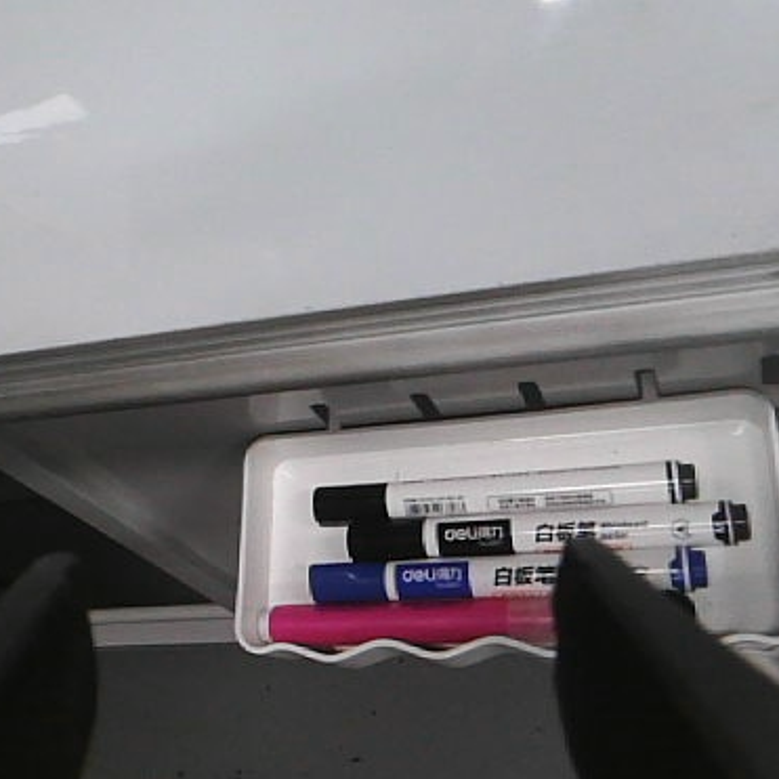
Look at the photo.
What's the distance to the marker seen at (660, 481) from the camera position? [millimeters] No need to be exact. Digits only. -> 366
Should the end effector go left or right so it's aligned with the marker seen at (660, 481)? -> right
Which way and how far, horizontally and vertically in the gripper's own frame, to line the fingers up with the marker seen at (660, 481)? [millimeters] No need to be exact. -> right by 124, then down by 104
